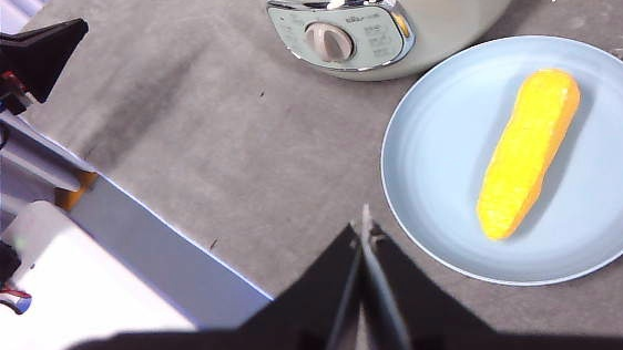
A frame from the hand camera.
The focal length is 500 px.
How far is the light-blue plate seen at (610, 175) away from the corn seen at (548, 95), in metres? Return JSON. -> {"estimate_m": 0.069}
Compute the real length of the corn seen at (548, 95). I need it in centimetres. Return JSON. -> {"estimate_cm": 13.0}
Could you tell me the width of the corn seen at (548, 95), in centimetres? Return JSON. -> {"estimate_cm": 3.6}
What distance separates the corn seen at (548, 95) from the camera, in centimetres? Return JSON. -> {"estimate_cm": 35.3}
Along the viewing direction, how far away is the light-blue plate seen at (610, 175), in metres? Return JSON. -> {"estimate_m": 0.348}
